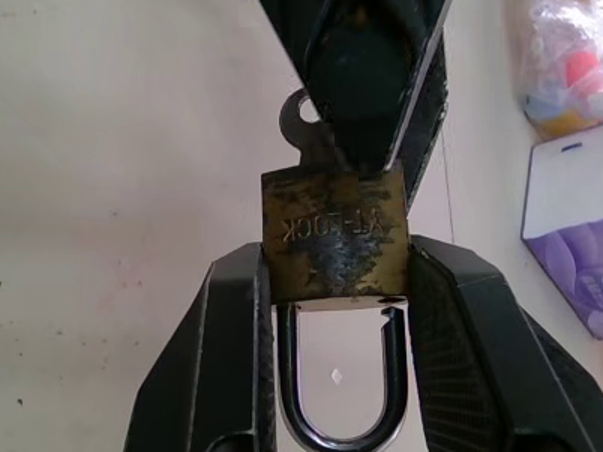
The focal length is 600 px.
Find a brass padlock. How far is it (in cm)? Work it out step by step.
Location: (333, 224)
Edge pixels: (264, 238), (407, 236)
Size in the image = √((407 - 264)² + (238 - 236)²) = 143 px
Physical size ≈ 2.2 cm
Depth = focal length × physical size / size in the image = 600 × 2.2 / 143 = 9.2 cm
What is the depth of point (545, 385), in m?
0.06
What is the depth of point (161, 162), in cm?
19.4
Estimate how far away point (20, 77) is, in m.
0.17
